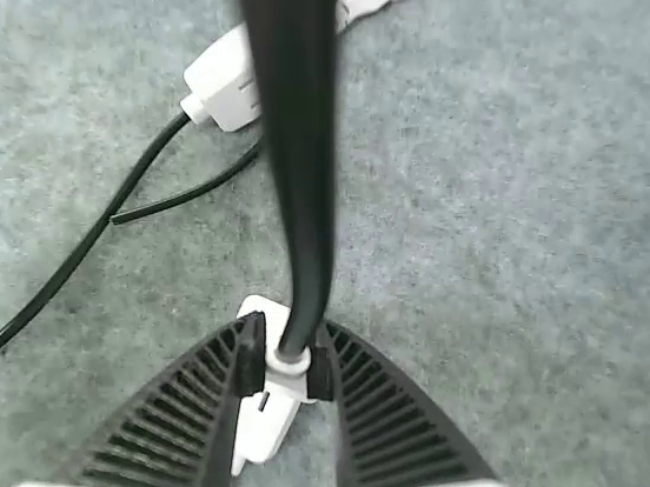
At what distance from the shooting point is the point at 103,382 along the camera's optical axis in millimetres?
207

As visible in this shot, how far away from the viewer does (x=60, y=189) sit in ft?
0.721

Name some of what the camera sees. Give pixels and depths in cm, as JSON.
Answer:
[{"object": "white plug", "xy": [264, 417], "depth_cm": 18.0}]

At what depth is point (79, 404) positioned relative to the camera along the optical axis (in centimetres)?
20.5

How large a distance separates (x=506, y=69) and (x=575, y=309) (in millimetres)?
109

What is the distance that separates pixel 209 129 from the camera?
0.226 meters

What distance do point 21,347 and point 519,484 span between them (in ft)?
0.629

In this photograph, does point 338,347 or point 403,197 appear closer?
point 338,347

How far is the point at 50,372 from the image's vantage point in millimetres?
208

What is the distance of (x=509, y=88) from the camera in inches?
9.35

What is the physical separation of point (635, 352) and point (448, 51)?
0.480ft

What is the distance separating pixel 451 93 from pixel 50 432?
216 millimetres

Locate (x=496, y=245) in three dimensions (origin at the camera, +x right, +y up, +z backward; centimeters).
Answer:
(6.8, -0.1, -21.5)

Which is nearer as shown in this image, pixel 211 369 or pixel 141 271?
pixel 211 369

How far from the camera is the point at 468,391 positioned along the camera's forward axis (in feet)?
0.642

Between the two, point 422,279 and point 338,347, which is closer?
point 338,347

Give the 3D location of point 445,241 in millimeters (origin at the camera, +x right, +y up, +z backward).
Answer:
(49, 1, -217)

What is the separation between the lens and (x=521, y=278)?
20.9 centimetres
